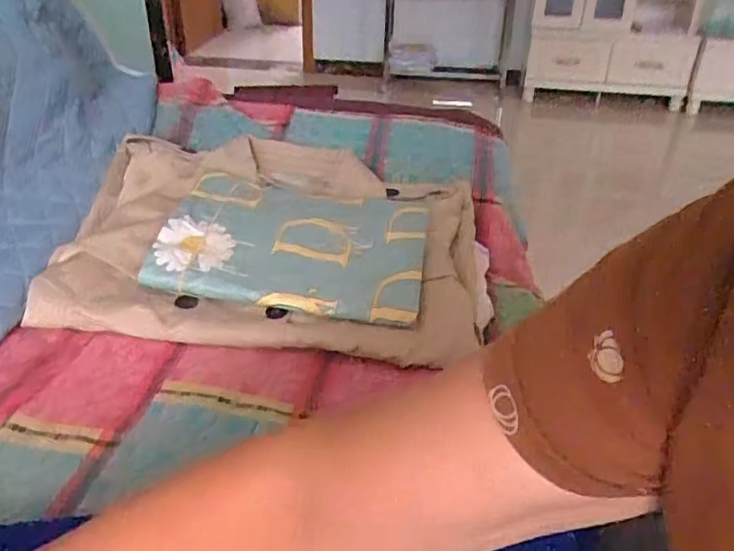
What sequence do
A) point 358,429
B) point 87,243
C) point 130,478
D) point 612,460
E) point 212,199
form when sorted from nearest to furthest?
point 612,460, point 358,429, point 130,478, point 87,243, point 212,199

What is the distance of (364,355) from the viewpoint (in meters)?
0.586

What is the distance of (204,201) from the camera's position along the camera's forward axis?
2.278 ft

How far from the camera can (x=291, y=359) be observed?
58.0 centimetres

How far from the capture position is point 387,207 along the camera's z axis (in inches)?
28.97

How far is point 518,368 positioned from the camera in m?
0.250

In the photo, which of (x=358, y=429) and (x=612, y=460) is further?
(x=358, y=429)

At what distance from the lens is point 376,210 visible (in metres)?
0.732

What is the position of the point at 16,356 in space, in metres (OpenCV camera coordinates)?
(-0.325, 0.075, 0.550)

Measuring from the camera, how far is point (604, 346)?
0.709ft

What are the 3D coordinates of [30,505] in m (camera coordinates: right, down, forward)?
(-0.242, 0.166, 0.428)

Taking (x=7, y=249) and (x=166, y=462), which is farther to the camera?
(x=7, y=249)

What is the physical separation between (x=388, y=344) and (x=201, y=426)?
19.4cm

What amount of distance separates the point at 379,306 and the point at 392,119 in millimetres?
394

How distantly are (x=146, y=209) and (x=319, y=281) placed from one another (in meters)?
0.238

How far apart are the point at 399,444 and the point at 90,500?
27.5cm

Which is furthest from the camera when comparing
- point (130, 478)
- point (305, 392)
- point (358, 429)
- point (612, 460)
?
point (305, 392)

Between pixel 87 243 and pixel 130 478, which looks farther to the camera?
pixel 87 243

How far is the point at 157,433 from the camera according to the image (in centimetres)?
49.0

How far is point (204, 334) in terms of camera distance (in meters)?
0.590

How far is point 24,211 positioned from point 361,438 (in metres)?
0.539

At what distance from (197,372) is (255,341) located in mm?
62

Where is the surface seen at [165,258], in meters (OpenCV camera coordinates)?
(-0.210, -0.018, 0.617)
